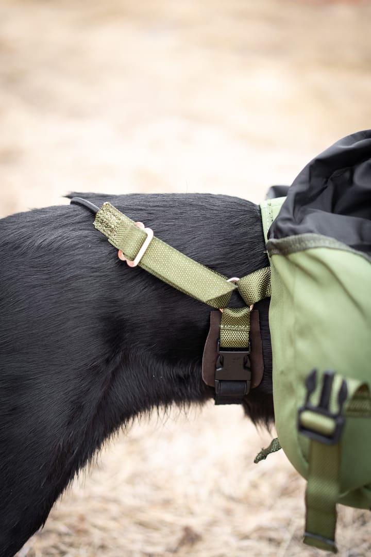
viewer distance to the rose gold metal buckle at (141,249): 0.621 m.
the black plastic side release buckle at (323,409) distance to camera: 0.533 m.
the spot at (56,291) z distance from camera: 0.621 m.
the spot at (314,298) range from camera: 0.566 m.
viewer distance to the spot at (183,284): 0.615 m.
Distance (the rose gold metal buckle at (141,249), the black plastic side release buckle at (323,409)): 0.195 m.
the spot at (102,252) depth from viewpoint: 0.633 m.
